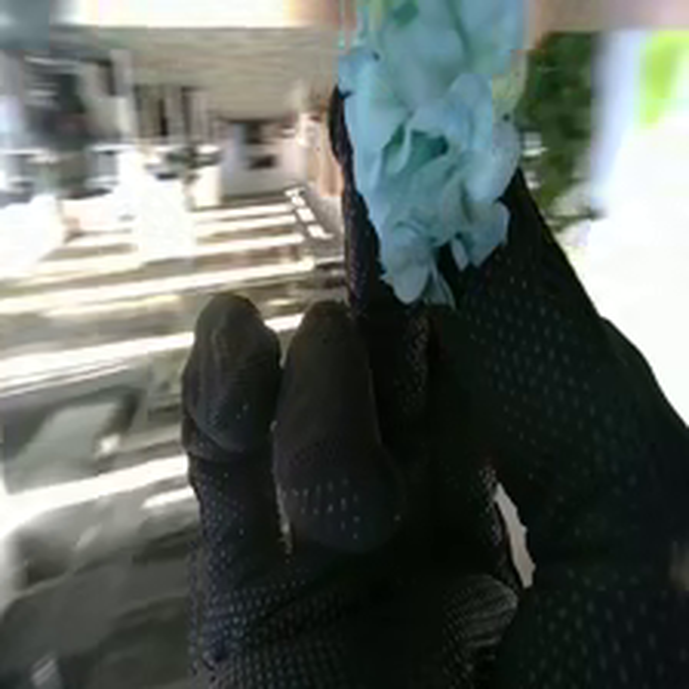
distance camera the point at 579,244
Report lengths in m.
That's 2.09 metres.

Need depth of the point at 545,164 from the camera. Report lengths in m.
Close to 2.07 metres.

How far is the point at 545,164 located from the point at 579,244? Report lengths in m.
My estimate is 0.34 metres.

